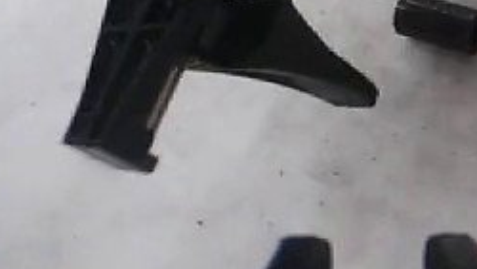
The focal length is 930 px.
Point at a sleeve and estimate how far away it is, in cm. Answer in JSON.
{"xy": [441, 25], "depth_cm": 36.0}
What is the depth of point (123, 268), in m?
0.388
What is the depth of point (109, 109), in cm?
25.0
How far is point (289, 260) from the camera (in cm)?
10.7
